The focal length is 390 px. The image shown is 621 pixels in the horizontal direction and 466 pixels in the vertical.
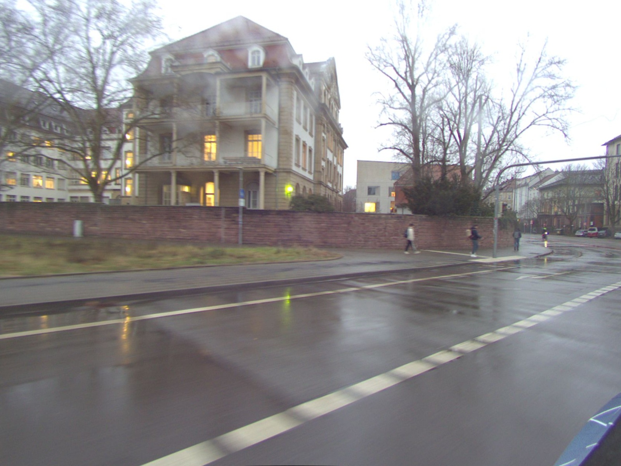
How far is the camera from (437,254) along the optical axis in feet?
72.8

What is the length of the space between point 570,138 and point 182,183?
31.0 m

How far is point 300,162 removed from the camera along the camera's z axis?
4017cm

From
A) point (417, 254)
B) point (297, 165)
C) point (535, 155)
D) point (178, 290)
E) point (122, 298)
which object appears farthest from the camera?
point (297, 165)

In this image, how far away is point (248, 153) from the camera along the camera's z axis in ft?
123

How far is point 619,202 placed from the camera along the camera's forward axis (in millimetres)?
71199

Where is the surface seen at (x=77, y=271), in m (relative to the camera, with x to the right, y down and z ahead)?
(-6.21, 0.98, 9.99)

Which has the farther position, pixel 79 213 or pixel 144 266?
pixel 79 213

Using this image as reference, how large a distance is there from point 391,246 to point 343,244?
10.8ft

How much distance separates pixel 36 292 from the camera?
7467 mm

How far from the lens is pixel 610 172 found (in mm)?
71673

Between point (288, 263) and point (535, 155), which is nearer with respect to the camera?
point (288, 263)

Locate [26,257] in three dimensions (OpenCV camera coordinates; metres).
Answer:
(-8.61, 0.72, 11.32)

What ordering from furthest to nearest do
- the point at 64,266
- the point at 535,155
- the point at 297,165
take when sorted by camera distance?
1. the point at 297,165
2. the point at 535,155
3. the point at 64,266

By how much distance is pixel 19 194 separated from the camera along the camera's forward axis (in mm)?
59677

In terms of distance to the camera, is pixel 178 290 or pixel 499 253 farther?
pixel 499 253

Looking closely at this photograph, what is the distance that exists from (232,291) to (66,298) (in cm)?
356

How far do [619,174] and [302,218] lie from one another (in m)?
72.0

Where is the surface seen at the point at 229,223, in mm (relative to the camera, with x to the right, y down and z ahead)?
(-5133, -605, 24121)

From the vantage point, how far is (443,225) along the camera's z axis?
27.4 m

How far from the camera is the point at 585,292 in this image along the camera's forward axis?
988cm

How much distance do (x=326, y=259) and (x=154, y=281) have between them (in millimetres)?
8131

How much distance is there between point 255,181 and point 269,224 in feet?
46.6
